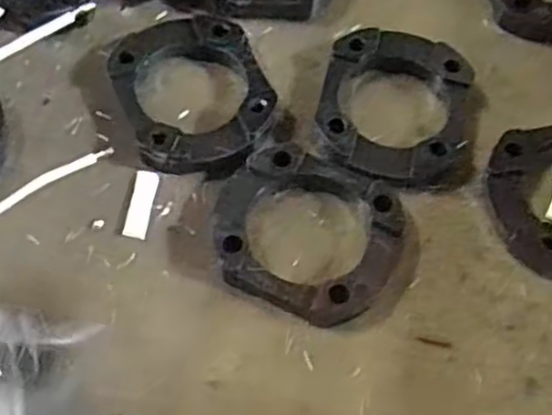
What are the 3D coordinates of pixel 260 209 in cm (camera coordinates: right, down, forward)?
(-0.5, 0.1, 23.2)

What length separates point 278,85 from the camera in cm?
25.6

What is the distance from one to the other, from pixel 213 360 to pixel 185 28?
0.384 ft

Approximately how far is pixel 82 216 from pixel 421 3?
0.15 metres

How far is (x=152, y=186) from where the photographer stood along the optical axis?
0.762 feet

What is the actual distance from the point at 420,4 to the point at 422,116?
50mm

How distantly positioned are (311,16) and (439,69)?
5.3cm

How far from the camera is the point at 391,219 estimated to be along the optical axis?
0.22 metres

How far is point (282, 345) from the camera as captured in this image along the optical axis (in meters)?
0.21

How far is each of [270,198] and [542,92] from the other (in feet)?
0.35

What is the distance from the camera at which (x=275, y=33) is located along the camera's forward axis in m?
0.27

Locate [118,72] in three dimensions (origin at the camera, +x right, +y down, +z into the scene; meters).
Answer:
(-0.053, -0.045, 0.241)

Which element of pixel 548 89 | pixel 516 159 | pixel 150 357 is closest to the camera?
pixel 150 357

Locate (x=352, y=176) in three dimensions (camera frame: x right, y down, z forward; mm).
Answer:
(24, -10, 229)

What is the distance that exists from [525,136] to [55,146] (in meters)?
0.15

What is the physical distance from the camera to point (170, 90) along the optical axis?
0.822 feet

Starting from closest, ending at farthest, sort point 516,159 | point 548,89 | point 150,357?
1. point 150,357
2. point 516,159
3. point 548,89

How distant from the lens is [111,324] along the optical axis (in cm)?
21.2

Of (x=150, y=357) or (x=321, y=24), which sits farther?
(x=321, y=24)

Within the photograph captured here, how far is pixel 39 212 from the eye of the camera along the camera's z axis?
0.23 m

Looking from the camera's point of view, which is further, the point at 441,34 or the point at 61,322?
the point at 441,34

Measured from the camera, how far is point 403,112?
9.93 inches
